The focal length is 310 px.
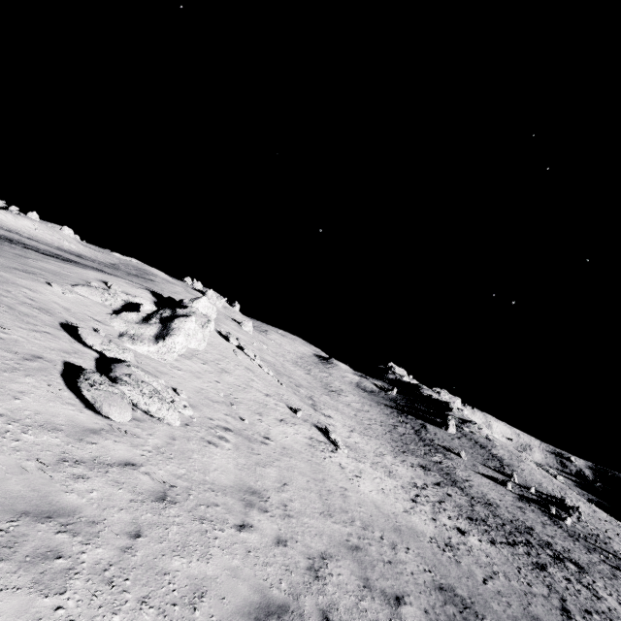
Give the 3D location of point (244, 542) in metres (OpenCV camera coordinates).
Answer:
(-1.48, 5.18, 6.93)

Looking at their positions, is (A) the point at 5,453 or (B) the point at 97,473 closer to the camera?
(A) the point at 5,453

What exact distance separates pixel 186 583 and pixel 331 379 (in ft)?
246

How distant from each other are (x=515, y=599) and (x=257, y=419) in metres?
14.3

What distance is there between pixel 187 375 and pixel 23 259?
1011 cm

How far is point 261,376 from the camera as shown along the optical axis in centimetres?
2441

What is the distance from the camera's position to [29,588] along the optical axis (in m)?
3.63

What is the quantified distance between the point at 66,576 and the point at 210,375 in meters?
13.8

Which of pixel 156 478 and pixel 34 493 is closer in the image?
pixel 34 493

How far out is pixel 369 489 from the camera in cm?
1788

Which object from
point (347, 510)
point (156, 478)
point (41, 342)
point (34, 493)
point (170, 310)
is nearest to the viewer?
point (34, 493)

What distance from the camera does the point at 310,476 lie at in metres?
14.1

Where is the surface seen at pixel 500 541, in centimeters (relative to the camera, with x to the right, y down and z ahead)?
(1335, 1629, 2186)

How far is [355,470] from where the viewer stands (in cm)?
1977

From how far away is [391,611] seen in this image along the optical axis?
8.01 m

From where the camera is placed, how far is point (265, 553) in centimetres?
705

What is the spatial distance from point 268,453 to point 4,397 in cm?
951

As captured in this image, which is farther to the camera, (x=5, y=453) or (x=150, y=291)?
(x=150, y=291)

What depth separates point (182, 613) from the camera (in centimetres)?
450

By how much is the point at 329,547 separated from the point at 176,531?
5.46 metres

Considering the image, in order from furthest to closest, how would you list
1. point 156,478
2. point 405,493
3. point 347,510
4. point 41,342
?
point 405,493 > point 347,510 > point 41,342 > point 156,478

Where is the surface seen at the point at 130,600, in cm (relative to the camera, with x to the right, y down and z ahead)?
(-245, 394, 422)

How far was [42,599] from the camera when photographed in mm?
3611
